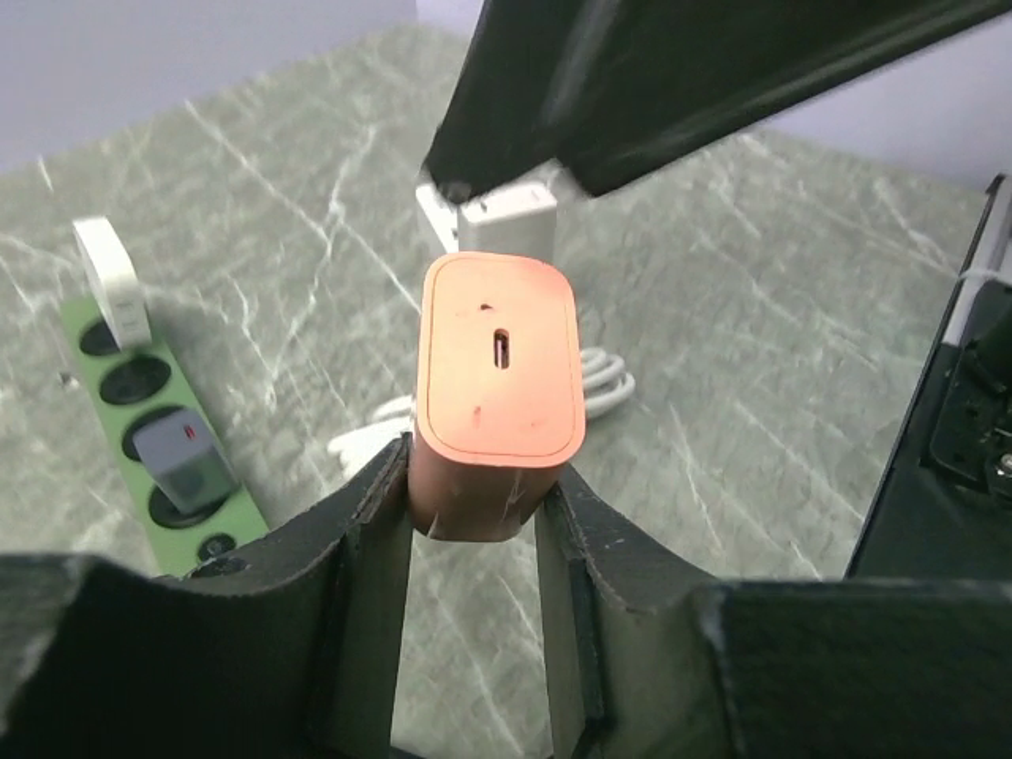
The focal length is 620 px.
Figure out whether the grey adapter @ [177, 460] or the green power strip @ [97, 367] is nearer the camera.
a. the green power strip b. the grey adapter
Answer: b
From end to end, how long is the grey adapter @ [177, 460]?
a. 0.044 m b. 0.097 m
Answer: a
